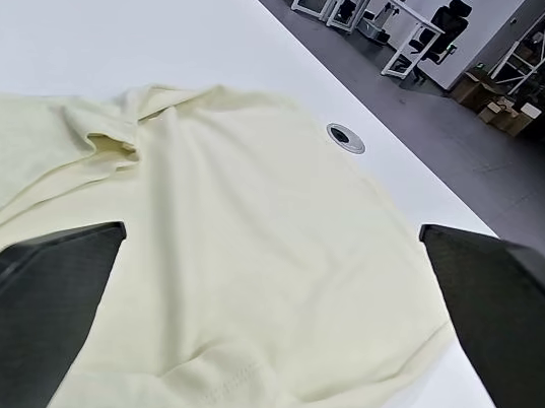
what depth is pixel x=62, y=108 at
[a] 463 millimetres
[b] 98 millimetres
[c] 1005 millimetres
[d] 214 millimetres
d

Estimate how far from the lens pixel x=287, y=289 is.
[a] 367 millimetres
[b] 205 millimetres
b

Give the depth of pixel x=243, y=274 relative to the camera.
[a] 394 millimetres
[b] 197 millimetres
b

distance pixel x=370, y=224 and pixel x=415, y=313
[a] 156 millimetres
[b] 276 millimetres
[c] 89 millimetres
c

